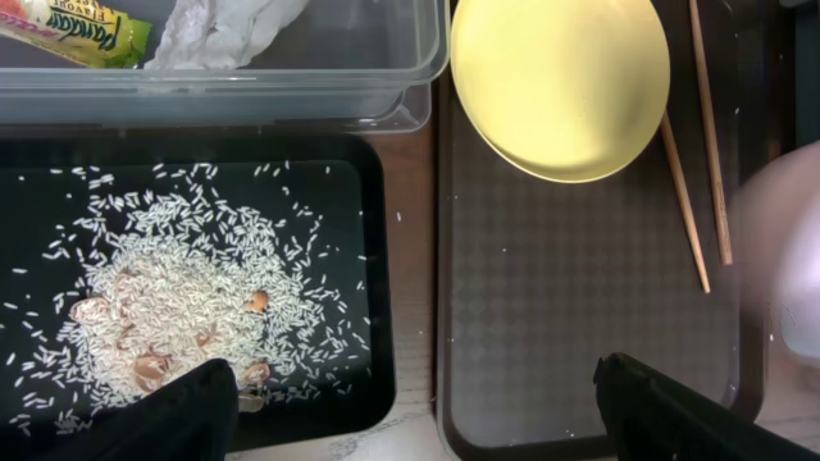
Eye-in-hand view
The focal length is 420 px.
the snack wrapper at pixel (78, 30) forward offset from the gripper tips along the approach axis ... 20.0 cm
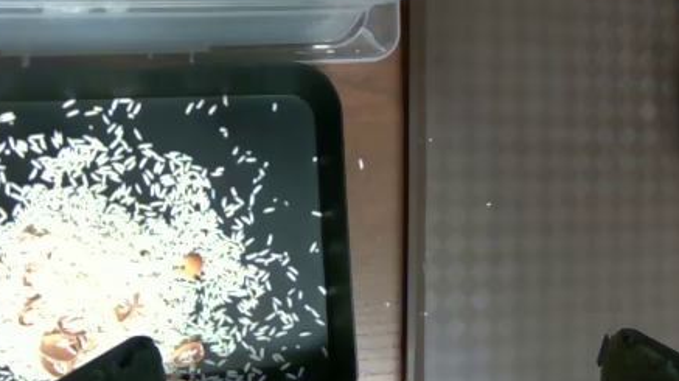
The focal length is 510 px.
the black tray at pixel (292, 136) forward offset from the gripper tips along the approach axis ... 20.5 cm
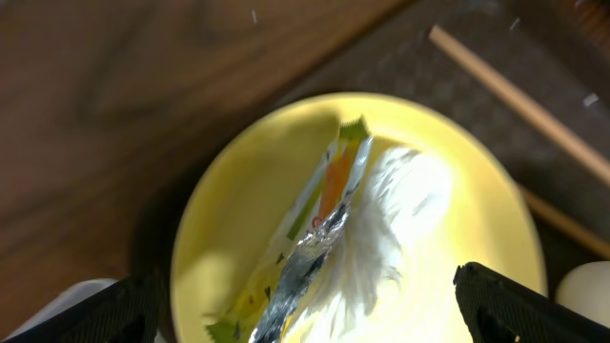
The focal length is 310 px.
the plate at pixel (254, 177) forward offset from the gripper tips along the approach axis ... 8.1 cm
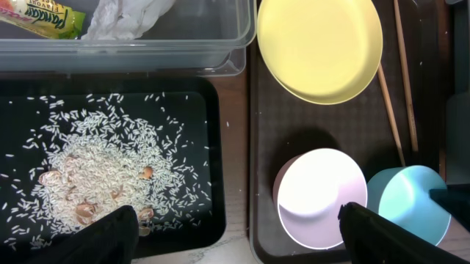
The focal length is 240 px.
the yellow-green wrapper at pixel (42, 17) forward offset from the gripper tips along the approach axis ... 19.9 cm
